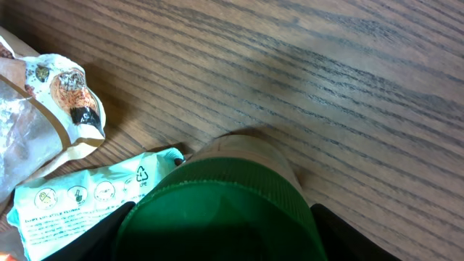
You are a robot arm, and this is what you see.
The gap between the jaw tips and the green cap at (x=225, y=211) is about 0.031 metres.
